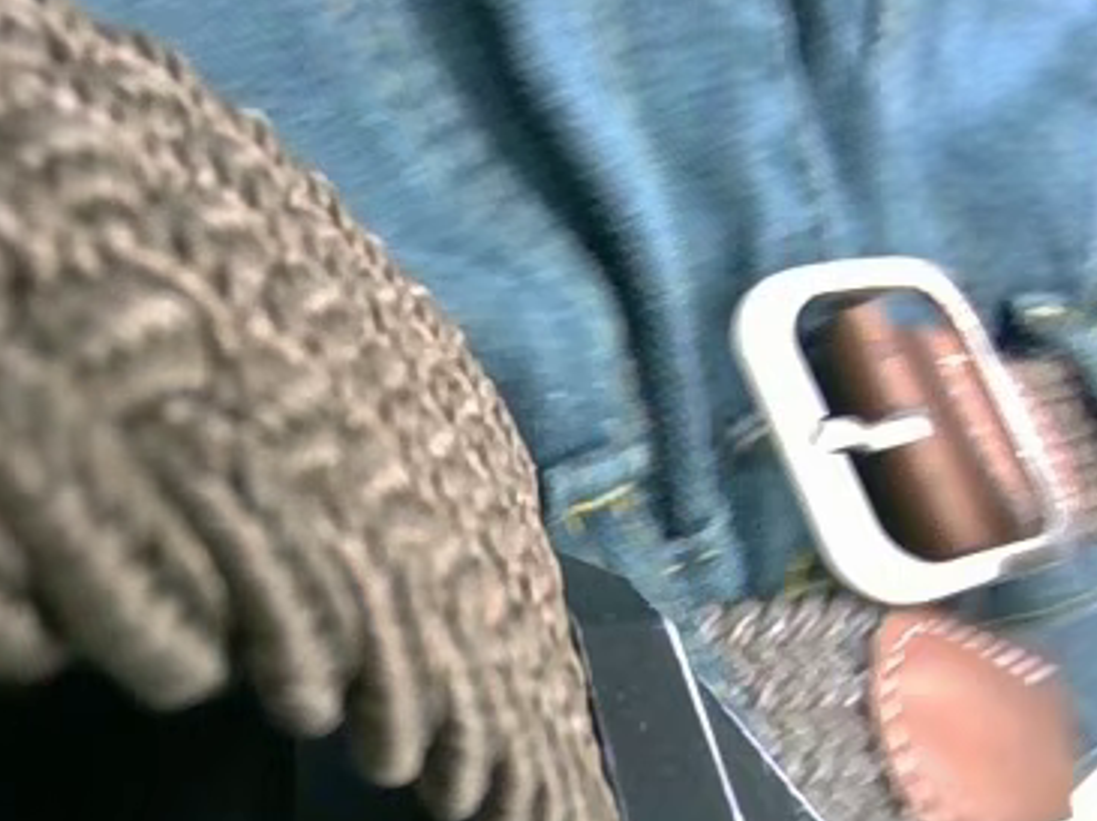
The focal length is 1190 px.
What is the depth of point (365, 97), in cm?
11.4
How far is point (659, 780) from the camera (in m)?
0.065
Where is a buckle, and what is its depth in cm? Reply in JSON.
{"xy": [815, 443], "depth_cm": 13.1}
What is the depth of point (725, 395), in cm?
13.0
